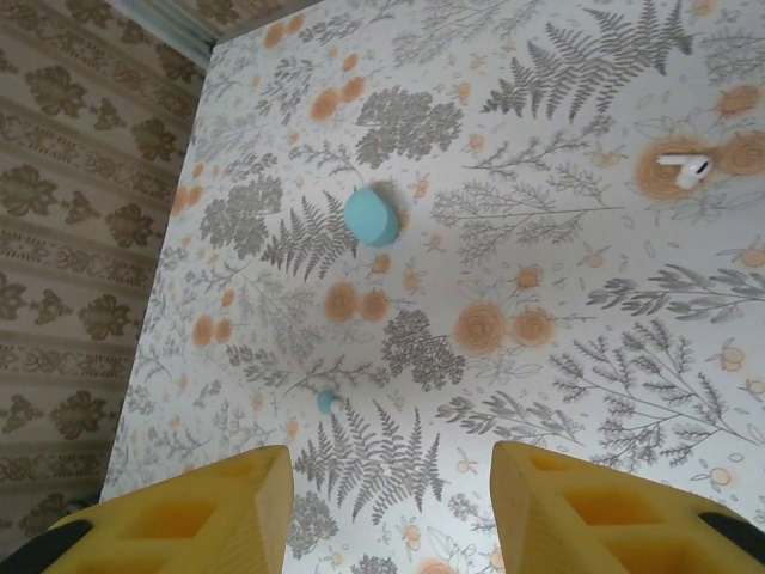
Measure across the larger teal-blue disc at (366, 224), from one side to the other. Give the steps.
Physical size ≈ 4.4 cm
Edge pixels: (355, 237), (387, 202)
Apparent size = √((387 − 355)² + (237 − 202)²) = 47 px
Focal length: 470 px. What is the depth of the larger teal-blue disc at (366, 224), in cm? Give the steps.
Depth = focal length × physical size ÷ apparent size = 470 × 4.4 ÷ 47 = 44.0 cm
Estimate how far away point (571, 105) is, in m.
0.36
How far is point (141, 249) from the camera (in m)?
0.72
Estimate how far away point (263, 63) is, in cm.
62.9
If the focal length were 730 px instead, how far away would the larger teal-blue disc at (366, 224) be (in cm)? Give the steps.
Depth = focal length × physical size ÷ apparent size = 730 × 4.4 ÷ 47 = 68.3 cm
